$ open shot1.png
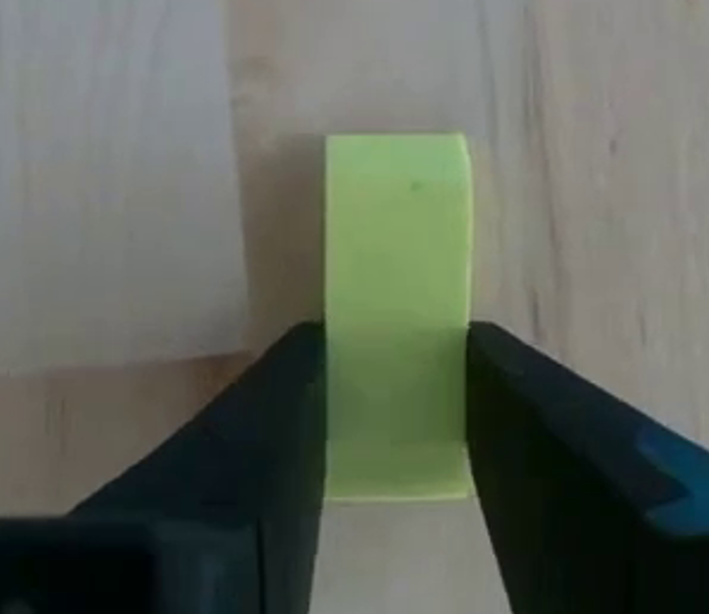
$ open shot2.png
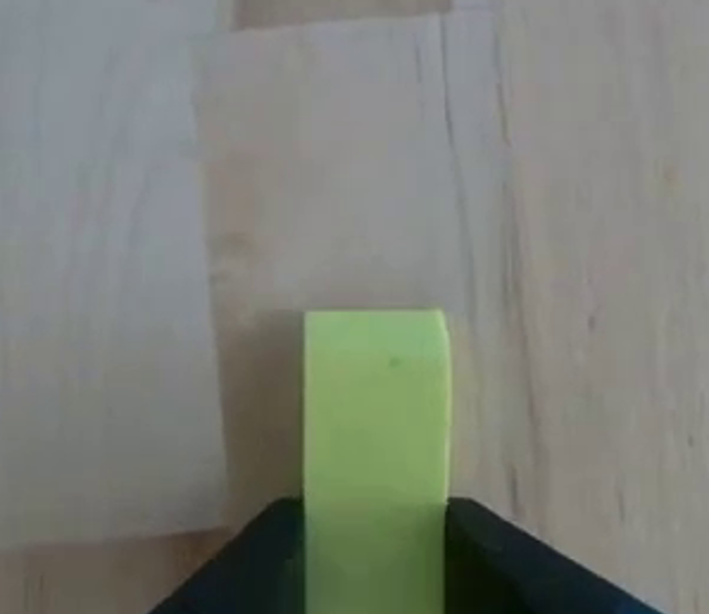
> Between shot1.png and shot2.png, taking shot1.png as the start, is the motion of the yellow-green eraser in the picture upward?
no
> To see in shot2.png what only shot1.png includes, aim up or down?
down
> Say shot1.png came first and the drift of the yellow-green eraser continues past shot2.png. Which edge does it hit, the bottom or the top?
the bottom
